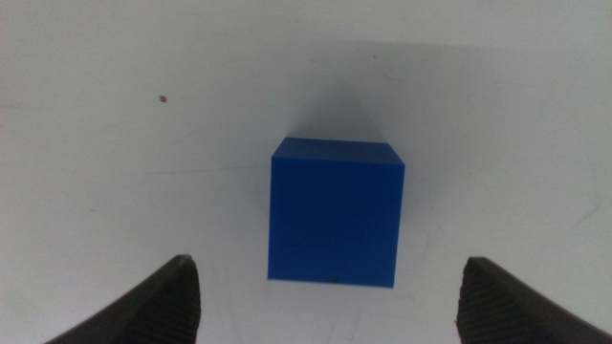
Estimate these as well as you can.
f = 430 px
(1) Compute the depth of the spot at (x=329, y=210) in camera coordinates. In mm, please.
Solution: roughly 161 millimeters
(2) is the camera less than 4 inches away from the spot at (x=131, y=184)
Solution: no
